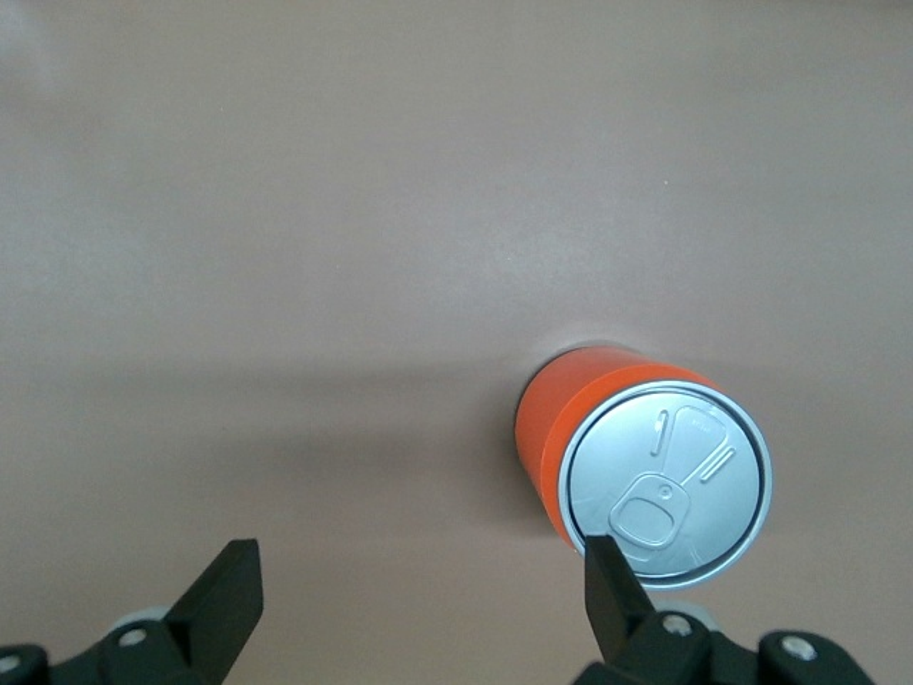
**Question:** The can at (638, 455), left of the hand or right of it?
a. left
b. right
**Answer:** b. right

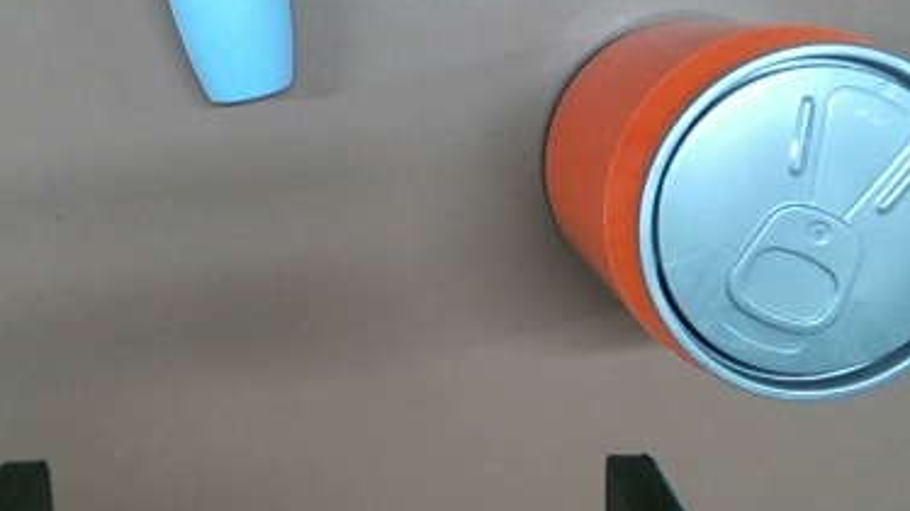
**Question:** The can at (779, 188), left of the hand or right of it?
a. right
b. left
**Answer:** a. right

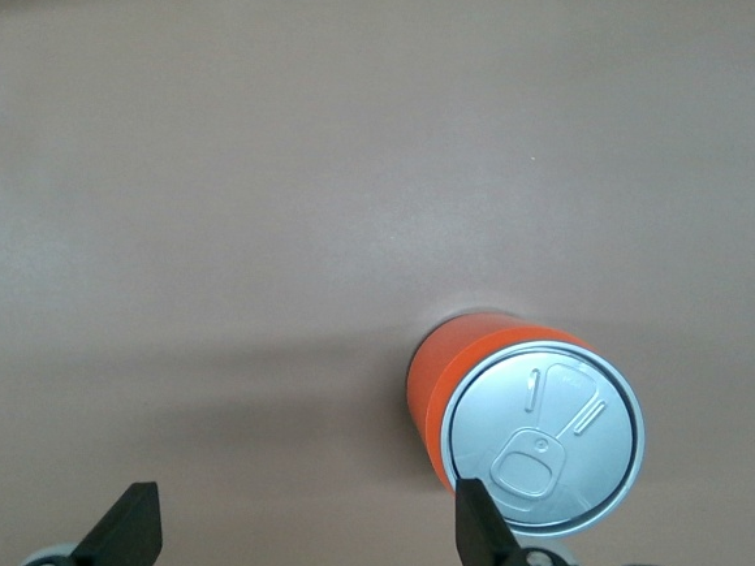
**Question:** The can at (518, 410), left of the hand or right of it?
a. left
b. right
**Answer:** b. right

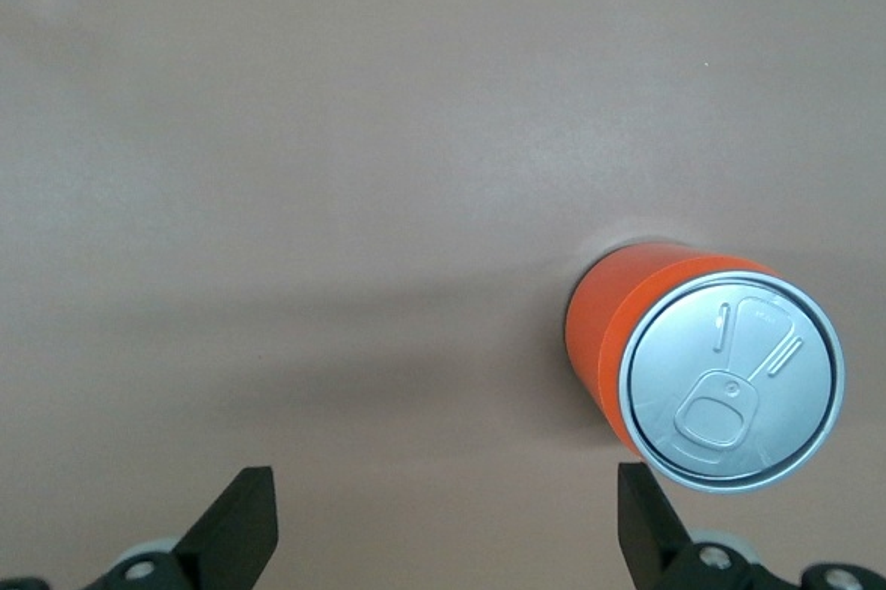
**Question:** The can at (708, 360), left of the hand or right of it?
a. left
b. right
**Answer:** b. right

